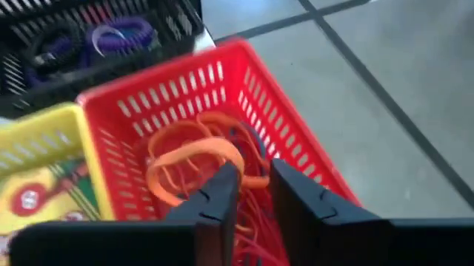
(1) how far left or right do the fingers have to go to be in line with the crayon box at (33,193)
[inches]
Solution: left 4.9 inches
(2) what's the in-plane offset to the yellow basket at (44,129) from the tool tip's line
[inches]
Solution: left 4.7 inches and up 0.3 inches
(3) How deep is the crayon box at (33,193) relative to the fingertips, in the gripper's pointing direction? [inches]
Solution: 0.7 inches
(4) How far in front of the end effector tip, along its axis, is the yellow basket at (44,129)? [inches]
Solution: 1.3 inches
